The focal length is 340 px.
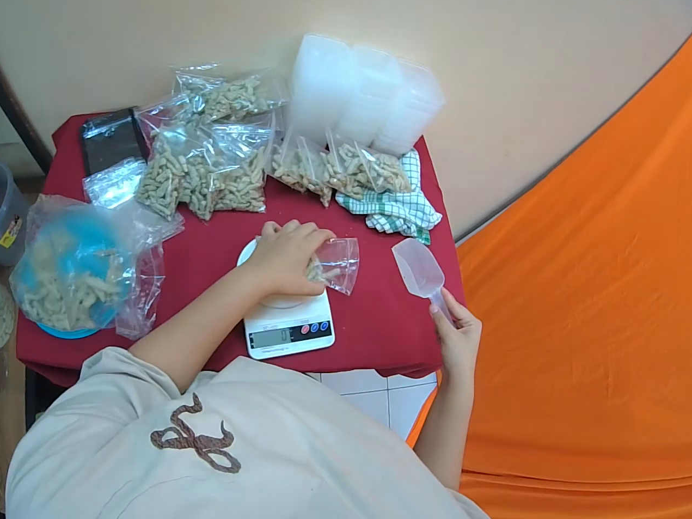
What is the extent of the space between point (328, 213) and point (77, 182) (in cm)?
47.2

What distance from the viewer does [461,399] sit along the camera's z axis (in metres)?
0.409

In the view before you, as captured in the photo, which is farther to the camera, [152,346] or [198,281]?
[198,281]

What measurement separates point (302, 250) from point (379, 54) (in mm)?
369

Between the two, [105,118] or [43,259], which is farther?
[105,118]

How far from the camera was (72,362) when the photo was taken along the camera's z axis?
0.354 meters

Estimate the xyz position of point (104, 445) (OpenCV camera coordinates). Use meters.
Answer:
(-0.137, 0.113, 0.136)

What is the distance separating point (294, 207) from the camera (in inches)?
22.47

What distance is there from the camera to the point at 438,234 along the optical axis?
2.141 ft

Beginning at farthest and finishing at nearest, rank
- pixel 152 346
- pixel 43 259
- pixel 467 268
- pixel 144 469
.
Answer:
pixel 467 268 > pixel 43 259 > pixel 152 346 > pixel 144 469

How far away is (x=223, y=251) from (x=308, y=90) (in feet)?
0.970

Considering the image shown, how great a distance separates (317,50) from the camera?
45.4cm

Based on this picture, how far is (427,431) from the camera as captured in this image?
16.69 inches

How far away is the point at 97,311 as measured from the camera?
1.219ft

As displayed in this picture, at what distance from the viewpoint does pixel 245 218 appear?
1.761 feet

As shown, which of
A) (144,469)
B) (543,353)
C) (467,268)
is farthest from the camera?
(467,268)

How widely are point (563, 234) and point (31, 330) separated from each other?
1.289 m

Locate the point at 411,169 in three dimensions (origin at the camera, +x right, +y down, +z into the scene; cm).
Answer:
(13.5, -17.6, 64.2)

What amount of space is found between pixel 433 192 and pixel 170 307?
56.7 cm

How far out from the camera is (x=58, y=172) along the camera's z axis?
440 millimetres

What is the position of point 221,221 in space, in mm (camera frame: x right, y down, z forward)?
(-201, -62, 515)

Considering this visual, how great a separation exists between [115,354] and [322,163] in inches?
17.13
